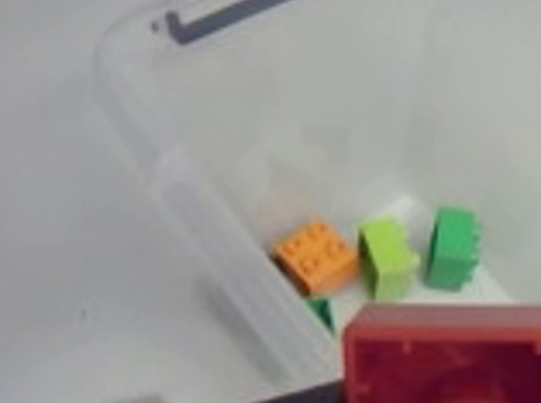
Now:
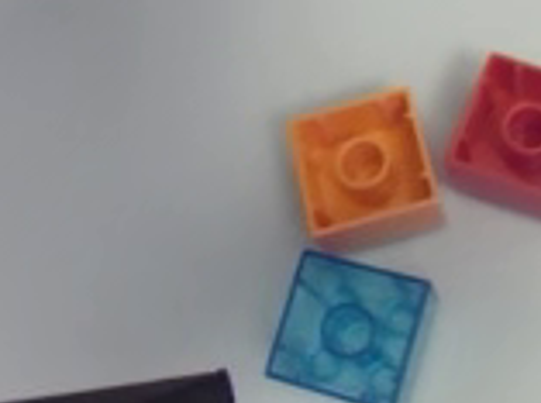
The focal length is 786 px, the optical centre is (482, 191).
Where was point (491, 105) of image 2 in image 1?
out of view
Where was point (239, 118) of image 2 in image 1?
out of view
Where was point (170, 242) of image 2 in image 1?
out of view
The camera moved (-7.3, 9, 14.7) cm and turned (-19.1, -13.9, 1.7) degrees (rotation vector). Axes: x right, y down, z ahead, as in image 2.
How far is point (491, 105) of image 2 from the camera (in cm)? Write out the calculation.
Same point in image 1: out of view, so can't triangulate
Estimated depth ~ 20.2 cm
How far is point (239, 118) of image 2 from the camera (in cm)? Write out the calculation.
Same point in image 1: out of view, so can't triangulate
Estimated depth ~ 21.7 cm
